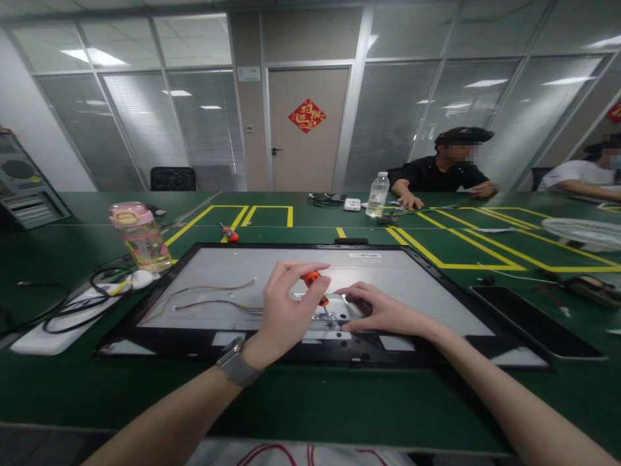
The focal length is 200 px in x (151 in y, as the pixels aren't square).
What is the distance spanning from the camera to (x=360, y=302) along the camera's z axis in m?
0.406

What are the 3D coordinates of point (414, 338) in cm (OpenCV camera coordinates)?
(14.8, 20.5, 33.5)

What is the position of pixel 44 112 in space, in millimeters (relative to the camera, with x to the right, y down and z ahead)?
(-3243, -1961, 1883)

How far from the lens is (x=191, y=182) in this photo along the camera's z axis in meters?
1.616

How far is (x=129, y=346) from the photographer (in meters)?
0.267

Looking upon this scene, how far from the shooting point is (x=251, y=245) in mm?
580

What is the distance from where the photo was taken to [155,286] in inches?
15.43

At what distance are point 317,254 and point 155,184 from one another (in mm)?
2062

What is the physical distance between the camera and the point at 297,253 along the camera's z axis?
0.557 metres

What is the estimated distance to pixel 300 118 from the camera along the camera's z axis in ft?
8.533

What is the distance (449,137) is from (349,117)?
6.027 ft

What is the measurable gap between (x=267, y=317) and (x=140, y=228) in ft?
1.363

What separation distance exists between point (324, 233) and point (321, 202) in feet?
1.328

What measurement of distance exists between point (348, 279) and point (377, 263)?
115mm

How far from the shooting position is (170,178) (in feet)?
5.825

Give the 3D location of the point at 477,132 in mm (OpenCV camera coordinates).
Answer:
(934, -764, 1278)

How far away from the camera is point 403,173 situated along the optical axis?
60.08 inches
